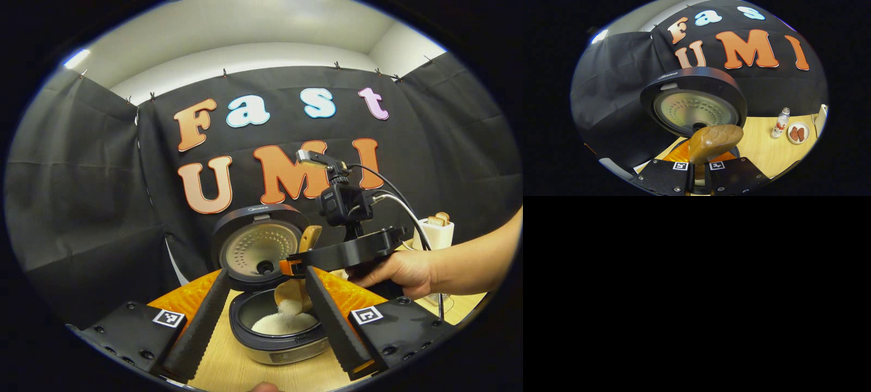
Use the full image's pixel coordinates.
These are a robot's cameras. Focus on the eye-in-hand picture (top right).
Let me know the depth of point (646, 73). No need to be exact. 68 centimetres
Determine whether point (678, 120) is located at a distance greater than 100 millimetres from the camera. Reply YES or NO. YES
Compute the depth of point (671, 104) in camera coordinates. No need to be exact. 16 centimetres
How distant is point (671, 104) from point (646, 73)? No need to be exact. 73 centimetres
